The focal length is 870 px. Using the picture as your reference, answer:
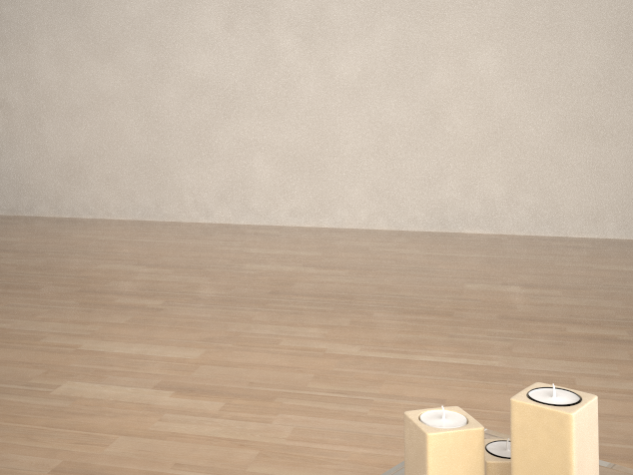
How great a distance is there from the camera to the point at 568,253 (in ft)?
13.1

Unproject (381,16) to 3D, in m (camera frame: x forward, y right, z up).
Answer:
(4.43, 0.34, 1.13)

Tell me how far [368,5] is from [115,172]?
5.60 ft

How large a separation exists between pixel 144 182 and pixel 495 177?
1910 mm

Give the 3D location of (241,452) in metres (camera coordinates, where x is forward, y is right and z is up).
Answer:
(1.91, -0.16, -0.43)

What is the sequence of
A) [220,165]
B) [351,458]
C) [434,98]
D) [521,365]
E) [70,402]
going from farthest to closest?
[220,165] > [434,98] > [521,365] > [70,402] > [351,458]

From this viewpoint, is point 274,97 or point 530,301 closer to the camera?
point 530,301

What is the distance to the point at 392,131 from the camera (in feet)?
14.8

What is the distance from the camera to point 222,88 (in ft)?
15.4

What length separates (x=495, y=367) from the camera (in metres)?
2.45

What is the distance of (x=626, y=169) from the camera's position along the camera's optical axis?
4297mm

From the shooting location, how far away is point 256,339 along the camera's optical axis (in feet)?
8.80

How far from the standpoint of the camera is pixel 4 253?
3963mm

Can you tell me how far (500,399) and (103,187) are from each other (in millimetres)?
3258

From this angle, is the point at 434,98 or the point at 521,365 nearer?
the point at 521,365

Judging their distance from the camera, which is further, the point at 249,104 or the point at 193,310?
the point at 249,104

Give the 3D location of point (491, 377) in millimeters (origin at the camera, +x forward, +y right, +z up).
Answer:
(2368, 445, -346)

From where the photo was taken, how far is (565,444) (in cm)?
91

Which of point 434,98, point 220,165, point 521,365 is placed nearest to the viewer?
point 521,365

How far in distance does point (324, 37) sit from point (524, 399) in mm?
3784

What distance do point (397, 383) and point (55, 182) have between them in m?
3.26

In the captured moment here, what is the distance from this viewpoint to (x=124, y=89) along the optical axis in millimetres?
4829

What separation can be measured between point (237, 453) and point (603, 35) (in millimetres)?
3123
